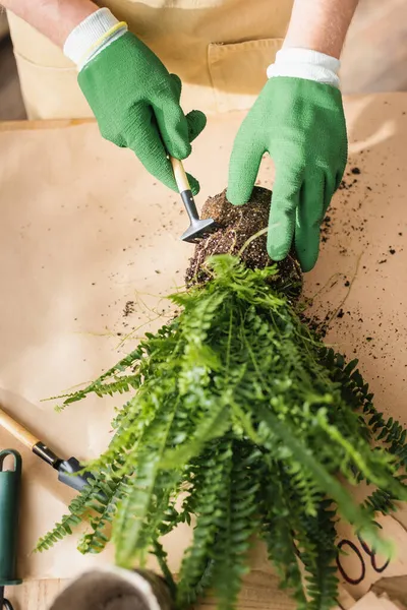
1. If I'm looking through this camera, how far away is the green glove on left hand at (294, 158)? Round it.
The distance from the camera to the green glove on left hand at (294, 158) is 33 inches.
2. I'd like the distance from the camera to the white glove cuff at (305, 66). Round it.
The image puts the white glove cuff at (305, 66) at a depth of 34 inches.
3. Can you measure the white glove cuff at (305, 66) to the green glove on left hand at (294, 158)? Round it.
The distance of the white glove cuff at (305, 66) from the green glove on left hand at (294, 158) is about 4 inches.
